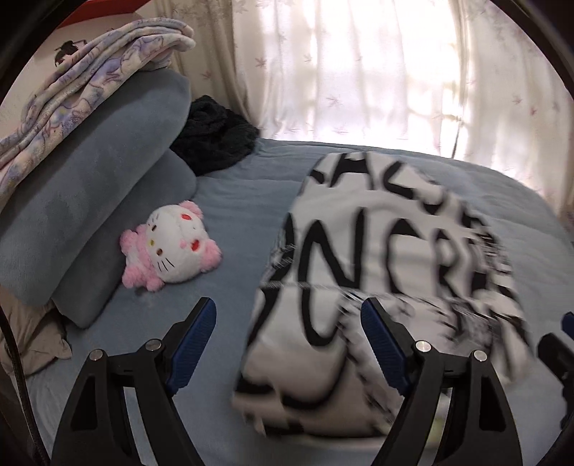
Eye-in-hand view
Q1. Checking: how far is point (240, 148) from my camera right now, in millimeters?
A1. The camera is 854 millimeters from point (240, 148).

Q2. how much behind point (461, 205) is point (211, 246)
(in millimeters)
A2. My estimate is 226 millimeters.

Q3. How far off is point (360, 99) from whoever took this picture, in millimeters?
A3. Point (360, 99) sits about 719 millimeters away.

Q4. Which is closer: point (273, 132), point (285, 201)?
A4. Point (285, 201), it seems.

